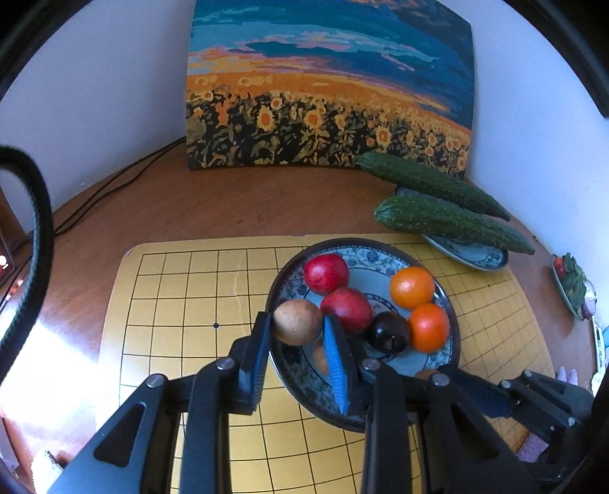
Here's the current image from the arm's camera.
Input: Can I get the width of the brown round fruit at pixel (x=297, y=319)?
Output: The brown round fruit at pixel (x=297, y=319): about 2.4 centimetres.
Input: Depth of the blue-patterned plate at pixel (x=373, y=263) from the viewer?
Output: That's 18.9 centimetres.
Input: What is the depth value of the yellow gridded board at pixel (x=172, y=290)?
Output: I'd say 15.7 centimetres.
